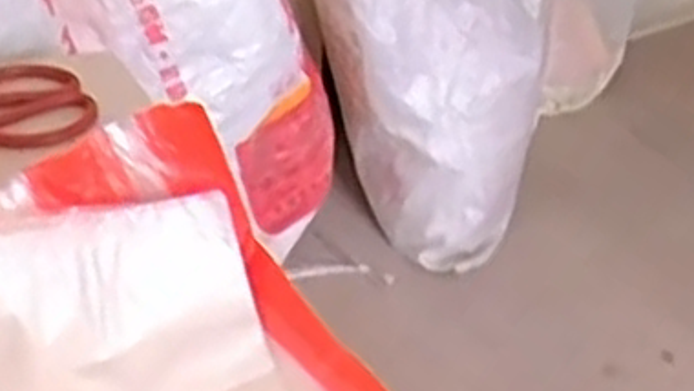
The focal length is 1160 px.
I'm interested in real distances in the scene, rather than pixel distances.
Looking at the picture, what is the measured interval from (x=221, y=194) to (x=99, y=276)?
73 millimetres

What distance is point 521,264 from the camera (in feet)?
4.965

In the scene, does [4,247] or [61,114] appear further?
[61,114]

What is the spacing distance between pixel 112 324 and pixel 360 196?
1003mm

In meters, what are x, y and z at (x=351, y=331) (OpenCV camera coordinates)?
(0.005, 0.160, 1.369)

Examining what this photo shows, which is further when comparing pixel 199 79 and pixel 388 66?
pixel 388 66

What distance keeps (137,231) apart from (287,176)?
2.642 ft

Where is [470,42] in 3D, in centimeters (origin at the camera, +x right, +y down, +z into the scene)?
(14.9, -18.5, 141.2)

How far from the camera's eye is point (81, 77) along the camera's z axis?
0.944m

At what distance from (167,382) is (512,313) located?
36.62 inches

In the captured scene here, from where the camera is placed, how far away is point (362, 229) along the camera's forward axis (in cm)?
150.9

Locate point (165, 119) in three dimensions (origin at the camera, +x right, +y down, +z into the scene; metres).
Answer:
(-0.090, -0.037, 0.570)

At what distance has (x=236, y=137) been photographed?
4.238ft

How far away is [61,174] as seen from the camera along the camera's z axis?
1.856 feet

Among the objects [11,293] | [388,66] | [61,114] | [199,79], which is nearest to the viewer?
[11,293]

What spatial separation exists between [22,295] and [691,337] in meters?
1.115

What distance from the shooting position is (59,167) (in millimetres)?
566

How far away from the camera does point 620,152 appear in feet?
5.792

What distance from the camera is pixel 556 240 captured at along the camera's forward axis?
5.135 feet

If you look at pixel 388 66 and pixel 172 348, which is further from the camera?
pixel 388 66

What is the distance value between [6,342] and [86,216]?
7.0 centimetres

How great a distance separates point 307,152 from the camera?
1.378m

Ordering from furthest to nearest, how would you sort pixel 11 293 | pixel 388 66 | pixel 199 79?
pixel 388 66
pixel 199 79
pixel 11 293
